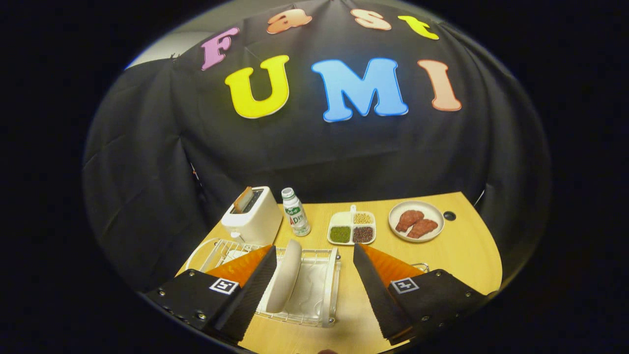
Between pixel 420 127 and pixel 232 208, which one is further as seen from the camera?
pixel 420 127

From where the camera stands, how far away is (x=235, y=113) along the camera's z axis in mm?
582

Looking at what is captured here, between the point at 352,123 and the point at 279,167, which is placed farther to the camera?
the point at 279,167

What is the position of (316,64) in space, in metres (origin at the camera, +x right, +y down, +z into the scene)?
(-0.012, -0.519, 0.448)

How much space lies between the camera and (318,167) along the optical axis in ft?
2.227

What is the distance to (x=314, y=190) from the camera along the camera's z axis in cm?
74.0

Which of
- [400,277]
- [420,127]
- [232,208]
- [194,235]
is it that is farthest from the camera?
[194,235]

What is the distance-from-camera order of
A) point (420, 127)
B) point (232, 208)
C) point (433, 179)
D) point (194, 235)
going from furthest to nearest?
point (194, 235) > point (433, 179) > point (420, 127) > point (232, 208)

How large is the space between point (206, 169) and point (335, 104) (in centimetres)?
77.6

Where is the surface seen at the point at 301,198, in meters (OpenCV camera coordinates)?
(-0.084, 0.083, 0.772)

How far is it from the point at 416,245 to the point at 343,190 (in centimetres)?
42.4

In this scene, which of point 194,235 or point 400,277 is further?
point 194,235

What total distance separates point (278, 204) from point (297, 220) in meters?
0.290

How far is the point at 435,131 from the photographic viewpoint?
516 millimetres

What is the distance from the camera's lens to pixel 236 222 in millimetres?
395

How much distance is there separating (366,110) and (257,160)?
52.6 centimetres

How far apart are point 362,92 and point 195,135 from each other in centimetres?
84.8

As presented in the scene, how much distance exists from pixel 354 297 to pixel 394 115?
687 millimetres

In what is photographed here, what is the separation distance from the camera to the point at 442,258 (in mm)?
303

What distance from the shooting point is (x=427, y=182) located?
64.2cm

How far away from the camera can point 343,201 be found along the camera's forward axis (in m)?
0.755

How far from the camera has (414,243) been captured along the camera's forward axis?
0.393 metres

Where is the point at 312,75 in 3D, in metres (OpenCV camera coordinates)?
(-0.025, -0.467, 0.478)
